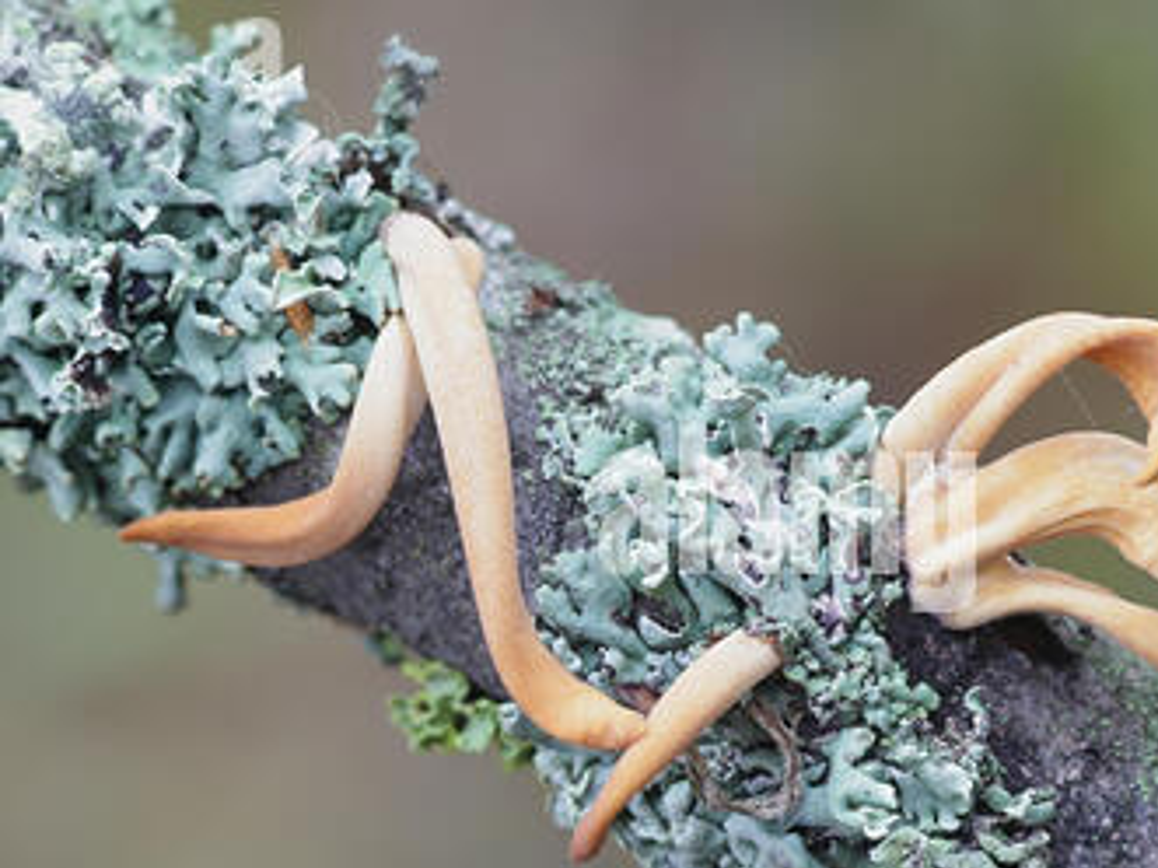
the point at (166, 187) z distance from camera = 15.9 centimetres.
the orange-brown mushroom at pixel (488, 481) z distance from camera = 15.2 centimetres.
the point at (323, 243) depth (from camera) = 15.8 centimetres.
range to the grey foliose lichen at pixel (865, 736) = 15.2 centimetres.
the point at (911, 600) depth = 15.3 centimetres.
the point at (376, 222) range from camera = 16.1 centimetres.
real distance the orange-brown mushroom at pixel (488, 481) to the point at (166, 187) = 2.7 centimetres.
